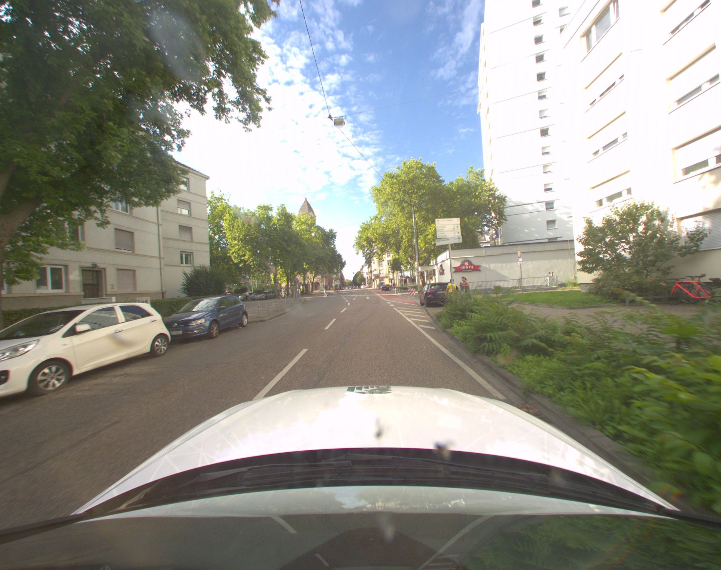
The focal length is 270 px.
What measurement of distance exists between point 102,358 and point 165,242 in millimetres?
30213

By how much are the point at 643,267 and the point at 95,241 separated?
100 ft

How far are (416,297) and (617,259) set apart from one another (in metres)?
16.0

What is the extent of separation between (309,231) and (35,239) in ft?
219

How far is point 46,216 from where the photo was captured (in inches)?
335

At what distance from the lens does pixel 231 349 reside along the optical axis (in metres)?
7.03

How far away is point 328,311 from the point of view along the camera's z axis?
16173 millimetres

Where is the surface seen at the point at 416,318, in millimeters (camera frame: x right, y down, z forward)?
(2178, 1500, 11552)

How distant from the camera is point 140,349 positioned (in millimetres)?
6407

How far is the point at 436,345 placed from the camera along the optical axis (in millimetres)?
6597

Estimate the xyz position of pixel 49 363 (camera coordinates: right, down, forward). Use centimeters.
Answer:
(-539, 134, 460)

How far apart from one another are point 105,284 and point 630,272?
3009 cm

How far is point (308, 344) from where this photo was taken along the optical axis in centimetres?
710

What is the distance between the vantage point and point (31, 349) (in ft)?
14.6

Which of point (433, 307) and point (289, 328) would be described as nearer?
point (289, 328)

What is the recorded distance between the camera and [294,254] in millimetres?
53620

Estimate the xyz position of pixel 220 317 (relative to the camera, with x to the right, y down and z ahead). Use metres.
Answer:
(-5.15, 1.19, 9.57)

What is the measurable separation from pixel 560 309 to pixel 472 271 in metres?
16.4

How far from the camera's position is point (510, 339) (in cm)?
484

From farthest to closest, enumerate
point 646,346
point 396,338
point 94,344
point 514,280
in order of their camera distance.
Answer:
point 514,280 > point 396,338 > point 94,344 > point 646,346

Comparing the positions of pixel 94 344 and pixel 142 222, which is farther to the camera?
pixel 142 222

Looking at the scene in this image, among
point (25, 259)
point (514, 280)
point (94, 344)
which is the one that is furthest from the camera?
point (514, 280)

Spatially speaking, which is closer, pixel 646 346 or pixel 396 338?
pixel 646 346
